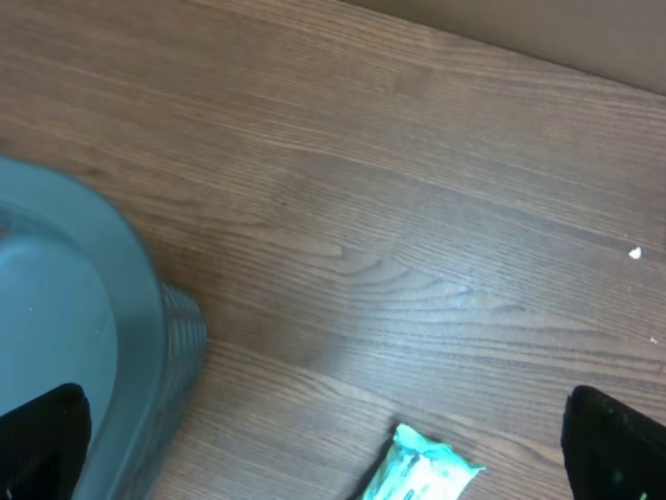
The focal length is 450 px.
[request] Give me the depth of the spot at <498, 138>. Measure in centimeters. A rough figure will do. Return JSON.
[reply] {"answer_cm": 47}
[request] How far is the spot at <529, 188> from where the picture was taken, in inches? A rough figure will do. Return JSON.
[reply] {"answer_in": 18}
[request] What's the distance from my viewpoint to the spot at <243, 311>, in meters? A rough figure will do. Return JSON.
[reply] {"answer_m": 0.44}
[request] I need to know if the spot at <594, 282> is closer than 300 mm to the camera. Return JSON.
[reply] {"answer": false}
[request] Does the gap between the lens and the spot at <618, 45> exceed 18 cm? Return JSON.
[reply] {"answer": true}
